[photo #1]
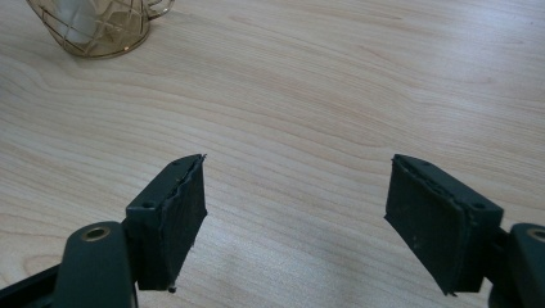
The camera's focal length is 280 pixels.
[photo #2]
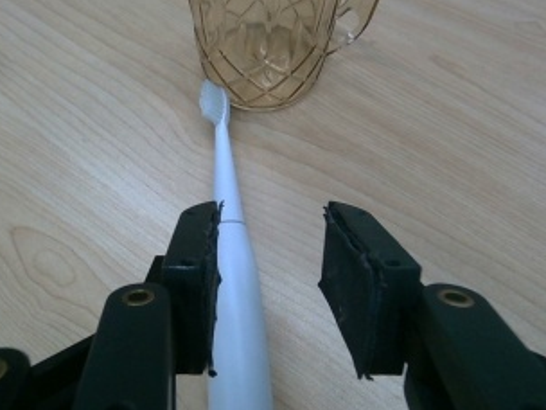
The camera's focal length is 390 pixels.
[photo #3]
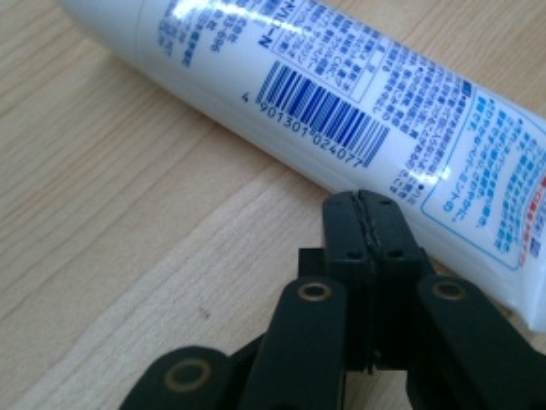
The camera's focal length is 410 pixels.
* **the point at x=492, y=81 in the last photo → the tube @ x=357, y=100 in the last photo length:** 6.4 cm
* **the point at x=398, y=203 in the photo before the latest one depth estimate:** 20.1 cm
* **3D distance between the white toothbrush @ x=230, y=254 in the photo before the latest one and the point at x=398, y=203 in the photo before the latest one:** 8.9 cm
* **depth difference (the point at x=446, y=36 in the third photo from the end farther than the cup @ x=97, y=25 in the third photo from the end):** 3.9 cm
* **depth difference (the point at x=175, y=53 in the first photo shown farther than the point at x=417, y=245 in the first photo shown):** 13.5 cm
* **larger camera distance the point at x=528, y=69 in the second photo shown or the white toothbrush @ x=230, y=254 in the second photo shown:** the point at x=528, y=69 in the second photo shown
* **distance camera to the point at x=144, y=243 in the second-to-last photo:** 18.6 cm
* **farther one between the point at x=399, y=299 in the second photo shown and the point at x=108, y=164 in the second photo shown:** the point at x=108, y=164 in the second photo shown
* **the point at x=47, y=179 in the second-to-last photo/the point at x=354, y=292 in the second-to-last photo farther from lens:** the point at x=47, y=179 in the second-to-last photo
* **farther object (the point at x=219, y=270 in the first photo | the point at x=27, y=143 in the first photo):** the point at x=27, y=143 in the first photo
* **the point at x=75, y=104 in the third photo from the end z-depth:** 18.5 cm
